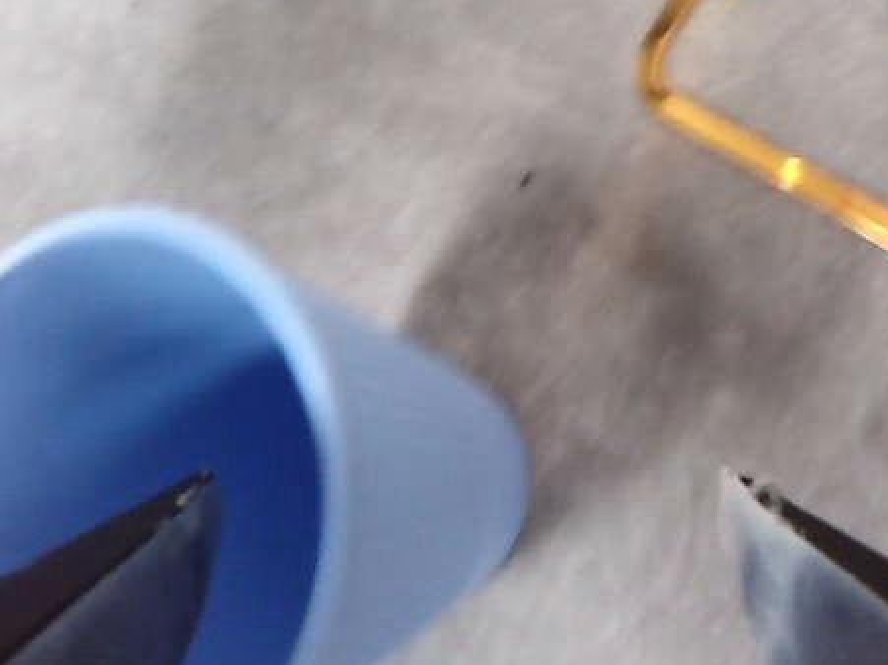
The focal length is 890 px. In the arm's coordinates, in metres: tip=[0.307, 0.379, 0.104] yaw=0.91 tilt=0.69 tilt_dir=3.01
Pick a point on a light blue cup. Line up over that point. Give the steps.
Light blue cup: at (128, 353)
Spot straight below the gripper: (633, 533)
Error right in the picture ≈ -0.075 m
Error up in the picture ≈ 0.032 m
Picture right, in the arm's axes = (cos(yaw), sin(yaw)) = (cos(0.91), sin(0.91)) = (0.614, 0.790)
Picture up, in the arm's axes = (-sin(yaw), cos(yaw)) = (-0.790, 0.614)
Move = error right * picture right + error up * picture up = -0.075 * (0.614, 0.790) + 0.032 * (-0.790, 0.614) = (-0.071, -0.040) m
Target = tip + move = (0.307, 0.379) + (-0.071, -0.040) = (0.236, 0.339) m
Length of the move = sqrt((-0.071)^2 + (-0.040)^2) = 0.081 m
Lined up before moving (within 0.02 m)? 0.081 >= 0.02, so no
